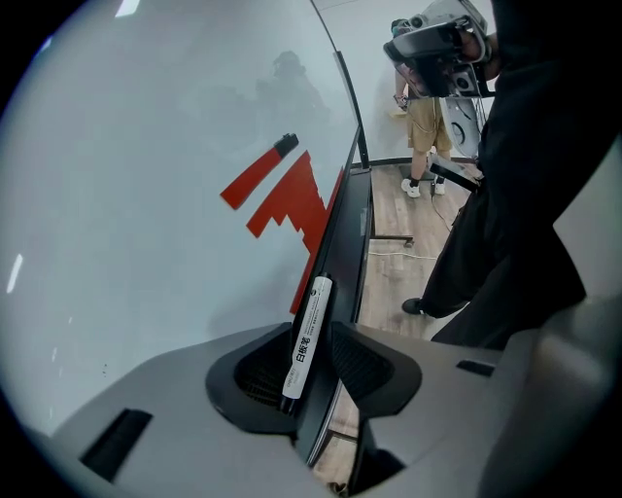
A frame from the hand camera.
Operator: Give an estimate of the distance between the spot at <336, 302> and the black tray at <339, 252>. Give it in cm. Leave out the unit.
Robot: 5.3
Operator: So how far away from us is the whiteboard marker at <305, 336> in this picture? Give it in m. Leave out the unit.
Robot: 0.113
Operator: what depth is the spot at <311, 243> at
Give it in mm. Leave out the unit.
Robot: 146
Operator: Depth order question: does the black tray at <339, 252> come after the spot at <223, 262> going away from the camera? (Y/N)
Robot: Y
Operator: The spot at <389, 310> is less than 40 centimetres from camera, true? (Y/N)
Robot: N
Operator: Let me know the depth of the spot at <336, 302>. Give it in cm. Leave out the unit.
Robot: 12.5
